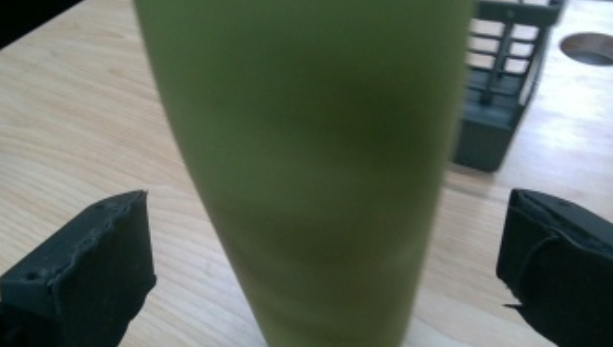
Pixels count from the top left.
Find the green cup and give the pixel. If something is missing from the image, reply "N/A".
<316, 164>
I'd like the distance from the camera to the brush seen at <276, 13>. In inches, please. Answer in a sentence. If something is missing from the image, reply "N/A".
N/A
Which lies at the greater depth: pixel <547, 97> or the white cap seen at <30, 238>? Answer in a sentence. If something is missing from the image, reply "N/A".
N/A
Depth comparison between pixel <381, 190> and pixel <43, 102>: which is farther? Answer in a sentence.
Comparing how far pixel <381, 190> and pixel <43, 102> are from the camera, the farther is pixel <43, 102>.
